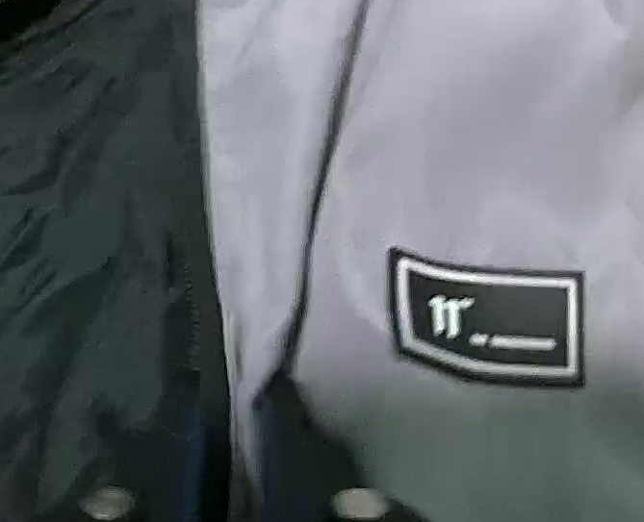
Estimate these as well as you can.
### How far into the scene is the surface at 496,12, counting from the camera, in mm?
I'd estimate 126 millimeters.

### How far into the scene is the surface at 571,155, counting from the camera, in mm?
I'd estimate 122 millimeters.

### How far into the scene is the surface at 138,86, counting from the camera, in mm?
I'd estimate 151 millimeters.

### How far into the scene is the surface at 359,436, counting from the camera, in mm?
I'd estimate 117 millimeters.

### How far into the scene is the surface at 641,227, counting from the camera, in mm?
I'd estimate 116 millimeters.

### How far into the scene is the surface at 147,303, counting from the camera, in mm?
I'd estimate 132 millimeters.

